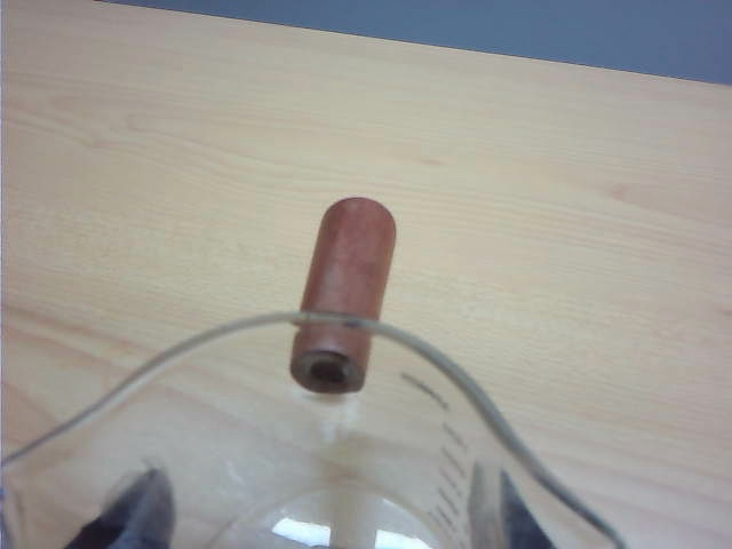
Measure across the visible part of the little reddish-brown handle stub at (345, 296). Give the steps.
Actual size ~ 1.5 cm
Endpoints: (306, 287), (381, 305)
Size in the image = sqrt((381 - 306)**2 + (305 - 287)**2) = 77 px
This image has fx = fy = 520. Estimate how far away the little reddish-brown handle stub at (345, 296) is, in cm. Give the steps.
Depth = focal length * actual size / size in the image = 520 * 1.5 / 77 = 10.1 cm
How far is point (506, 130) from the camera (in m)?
0.305
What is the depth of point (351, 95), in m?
0.331
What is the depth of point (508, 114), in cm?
32.3
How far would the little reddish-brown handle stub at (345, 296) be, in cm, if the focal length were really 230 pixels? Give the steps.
Depth = focal length * actual size / size in the image = 230 * 1.5 / 77 = 4.5 cm
